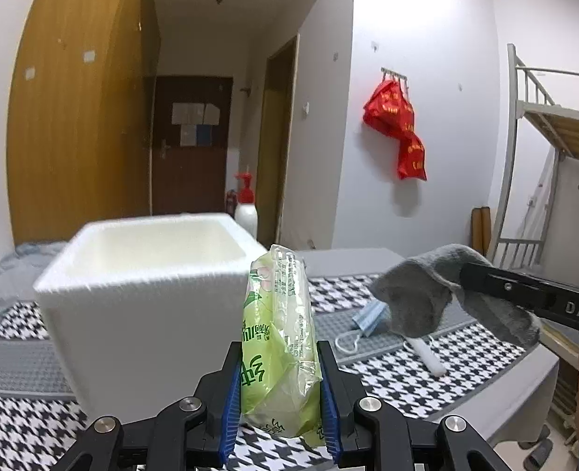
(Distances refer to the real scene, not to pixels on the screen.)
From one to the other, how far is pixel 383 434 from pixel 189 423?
0.181 ft

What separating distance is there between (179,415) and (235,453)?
0.191 meters

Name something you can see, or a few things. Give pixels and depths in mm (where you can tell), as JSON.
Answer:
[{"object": "sock", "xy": [417, 296], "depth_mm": 192}, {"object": "green tissue pack", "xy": [282, 343], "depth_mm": 98}, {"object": "bunk bed", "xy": [557, 137]}, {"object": "white foam box", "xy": [146, 305], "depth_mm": 161}]

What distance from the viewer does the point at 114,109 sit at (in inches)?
54.44

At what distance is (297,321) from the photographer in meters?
0.108

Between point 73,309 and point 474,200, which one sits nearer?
point 73,309

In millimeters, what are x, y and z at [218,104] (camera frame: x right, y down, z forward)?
(-947, -1840, 3607)

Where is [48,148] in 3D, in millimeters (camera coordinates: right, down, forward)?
(-1203, -503, 1033)

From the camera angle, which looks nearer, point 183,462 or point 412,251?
point 183,462

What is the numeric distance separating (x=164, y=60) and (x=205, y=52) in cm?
56.2

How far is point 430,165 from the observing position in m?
1.781

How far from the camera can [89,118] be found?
3.574 ft

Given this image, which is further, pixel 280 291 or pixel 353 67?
pixel 353 67

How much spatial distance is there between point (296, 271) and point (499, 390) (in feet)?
1.237

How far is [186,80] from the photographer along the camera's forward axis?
11.003 ft

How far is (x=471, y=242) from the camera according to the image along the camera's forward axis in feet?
7.127

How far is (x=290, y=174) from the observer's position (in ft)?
7.283

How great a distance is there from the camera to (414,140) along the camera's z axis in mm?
1575
